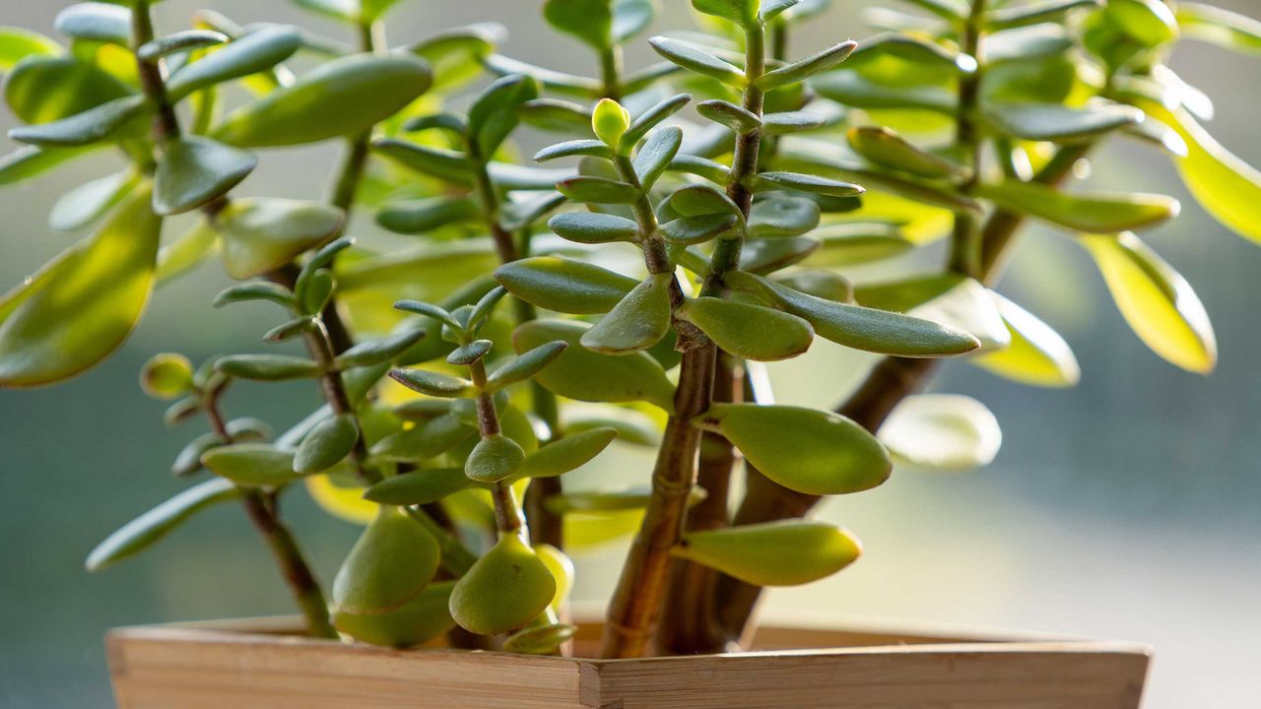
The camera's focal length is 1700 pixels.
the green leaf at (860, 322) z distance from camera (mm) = 265
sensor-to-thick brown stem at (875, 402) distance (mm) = 356
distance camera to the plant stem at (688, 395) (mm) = 291
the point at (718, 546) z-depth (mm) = 303
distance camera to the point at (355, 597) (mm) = 287
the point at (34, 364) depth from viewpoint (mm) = 306
